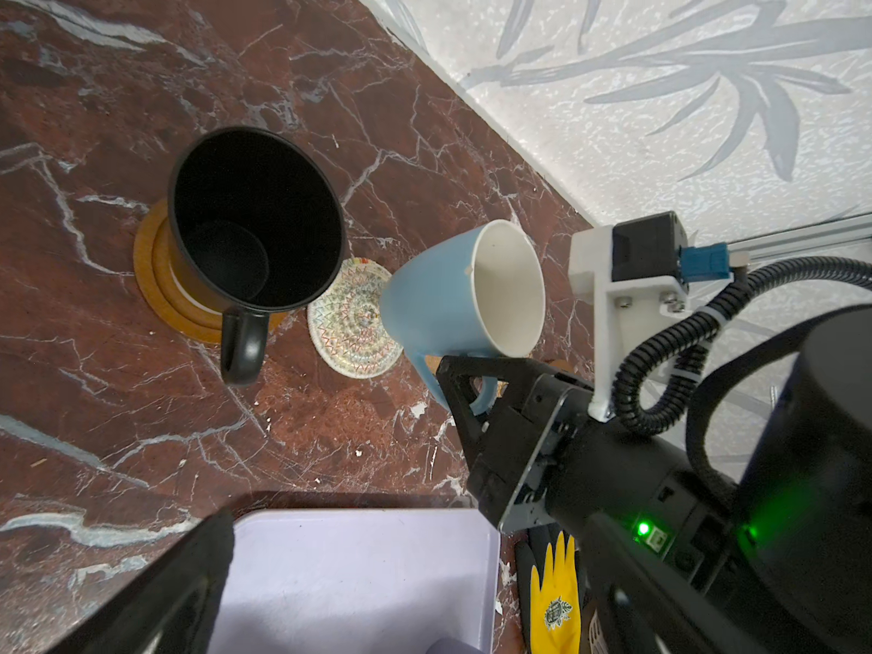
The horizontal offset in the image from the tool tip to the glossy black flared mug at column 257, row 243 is 11 cm to the left.
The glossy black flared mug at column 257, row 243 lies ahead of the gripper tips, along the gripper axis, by 21 cm.
